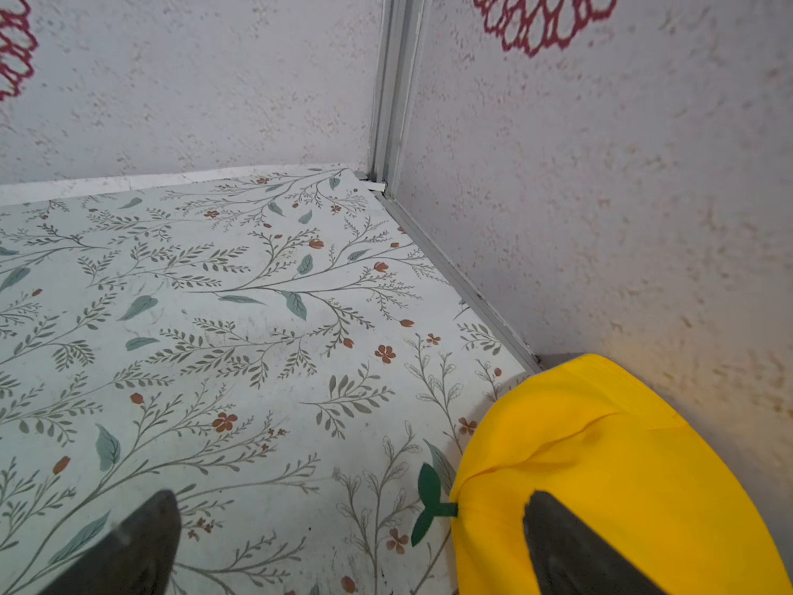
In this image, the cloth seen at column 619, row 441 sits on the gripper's right.
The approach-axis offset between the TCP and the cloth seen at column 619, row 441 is 8.7 centimeters.
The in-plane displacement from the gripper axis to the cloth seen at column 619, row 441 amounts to 14.9 centimeters to the right and 6.2 centimeters down.
